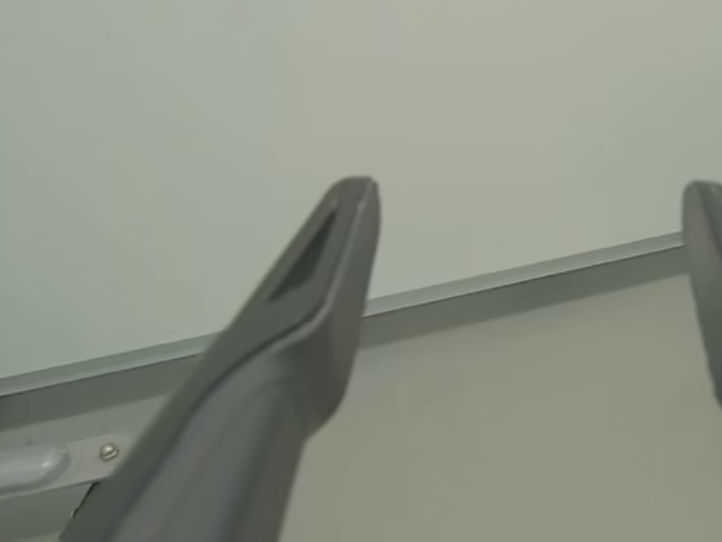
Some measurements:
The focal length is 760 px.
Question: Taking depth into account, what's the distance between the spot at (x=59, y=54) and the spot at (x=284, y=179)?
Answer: 7.5 inches.

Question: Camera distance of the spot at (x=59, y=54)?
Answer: 22.7 inches.

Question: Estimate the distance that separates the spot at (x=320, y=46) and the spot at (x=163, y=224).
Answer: 7.9 inches.

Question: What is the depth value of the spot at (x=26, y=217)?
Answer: 25.5 inches.

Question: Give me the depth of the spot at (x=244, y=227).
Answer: 26.8 inches.

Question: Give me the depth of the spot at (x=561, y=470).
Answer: 25.4 inches.

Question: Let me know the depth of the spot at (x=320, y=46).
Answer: 23.5 inches.

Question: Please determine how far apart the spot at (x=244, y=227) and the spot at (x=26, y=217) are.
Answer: 6.4 inches.

